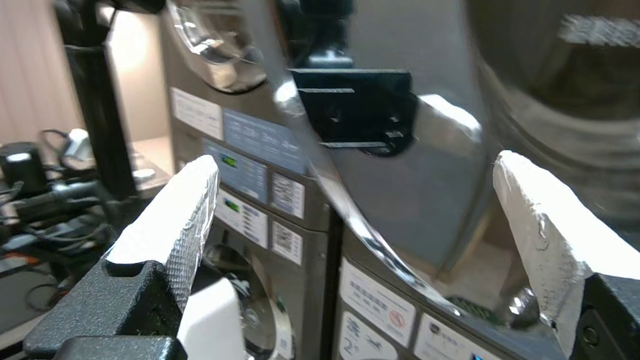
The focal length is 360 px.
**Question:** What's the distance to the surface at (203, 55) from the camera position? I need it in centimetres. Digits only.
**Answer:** 92.3

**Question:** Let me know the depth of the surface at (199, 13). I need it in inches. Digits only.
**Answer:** 35.8

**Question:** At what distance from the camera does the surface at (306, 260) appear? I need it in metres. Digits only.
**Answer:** 0.880

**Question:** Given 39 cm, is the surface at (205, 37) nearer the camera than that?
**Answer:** no

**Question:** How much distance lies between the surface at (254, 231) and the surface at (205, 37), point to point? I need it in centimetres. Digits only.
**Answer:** 51.5

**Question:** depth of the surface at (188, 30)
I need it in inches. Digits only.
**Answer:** 37.0

